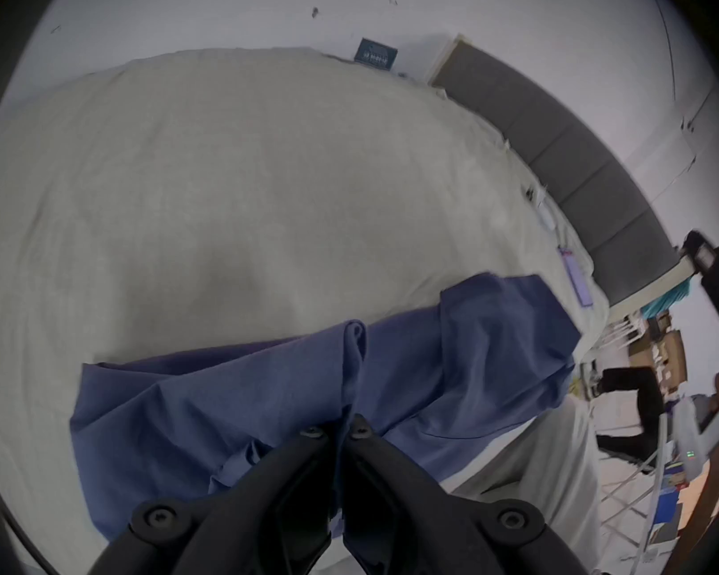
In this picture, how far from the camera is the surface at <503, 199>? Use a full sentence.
The range from the camera to the surface at <503, 199> is 46.5 cm.
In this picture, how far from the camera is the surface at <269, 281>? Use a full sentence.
The range from the camera to the surface at <269, 281> is 19.2 cm.
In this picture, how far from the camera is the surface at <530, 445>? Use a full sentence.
The range from the camera to the surface at <530, 445> is 30.5 cm.
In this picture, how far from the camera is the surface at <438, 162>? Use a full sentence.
The range from the camera to the surface at <438, 162> is 40.9 cm.
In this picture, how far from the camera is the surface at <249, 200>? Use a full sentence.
The range from the camera to the surface at <249, 200> is 21.9 cm.
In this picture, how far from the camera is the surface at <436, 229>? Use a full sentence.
The range from the camera to the surface at <436, 229> is 31.1 cm.
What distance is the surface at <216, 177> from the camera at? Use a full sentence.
The surface at <216, 177> sits 21.5 cm from the camera.
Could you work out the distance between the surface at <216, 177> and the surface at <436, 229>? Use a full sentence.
Taking depth into account, the surface at <216, 177> and the surface at <436, 229> are 26.4 cm apart.
